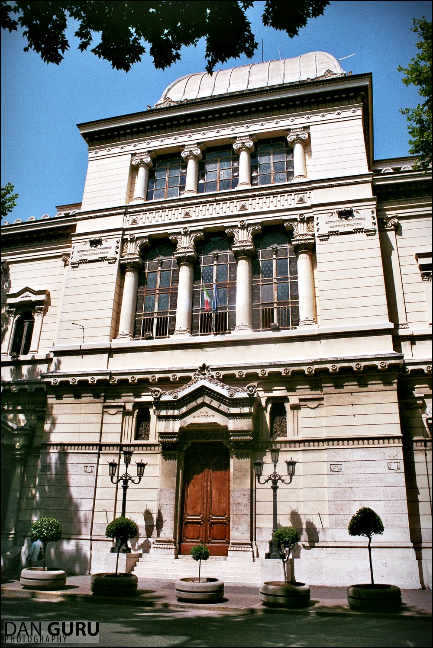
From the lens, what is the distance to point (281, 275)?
21281mm

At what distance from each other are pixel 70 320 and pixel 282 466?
11.6 metres

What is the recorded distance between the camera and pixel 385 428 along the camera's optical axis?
56.0 ft

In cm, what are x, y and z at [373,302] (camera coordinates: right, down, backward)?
(608, -83, -1894)

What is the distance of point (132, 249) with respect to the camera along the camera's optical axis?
2334 centimetres

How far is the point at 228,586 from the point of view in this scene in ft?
51.9

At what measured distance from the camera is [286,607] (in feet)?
40.3

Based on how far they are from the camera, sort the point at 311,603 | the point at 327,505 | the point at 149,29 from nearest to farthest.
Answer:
the point at 149,29 → the point at 311,603 → the point at 327,505

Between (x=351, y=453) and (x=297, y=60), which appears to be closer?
(x=351, y=453)

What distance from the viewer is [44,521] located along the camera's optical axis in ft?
52.5

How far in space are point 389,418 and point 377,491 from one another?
248 cm

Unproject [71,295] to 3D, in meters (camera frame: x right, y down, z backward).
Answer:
(-6.84, -1.34, -23.17)

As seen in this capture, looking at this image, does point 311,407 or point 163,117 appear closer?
point 311,407

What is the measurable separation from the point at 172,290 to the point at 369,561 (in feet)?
43.5

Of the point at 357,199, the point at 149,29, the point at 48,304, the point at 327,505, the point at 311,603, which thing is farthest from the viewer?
the point at 48,304

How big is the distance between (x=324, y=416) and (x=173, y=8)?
14066mm

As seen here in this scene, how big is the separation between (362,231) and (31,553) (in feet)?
57.0

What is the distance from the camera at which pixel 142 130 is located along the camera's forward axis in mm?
25641

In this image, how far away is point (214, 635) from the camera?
347 inches

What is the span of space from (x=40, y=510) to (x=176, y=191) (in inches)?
621

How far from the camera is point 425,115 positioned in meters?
17.8

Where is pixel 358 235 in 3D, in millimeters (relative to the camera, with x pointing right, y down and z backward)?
(5840, -3647, -20203)

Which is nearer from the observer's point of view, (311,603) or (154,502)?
(311,603)
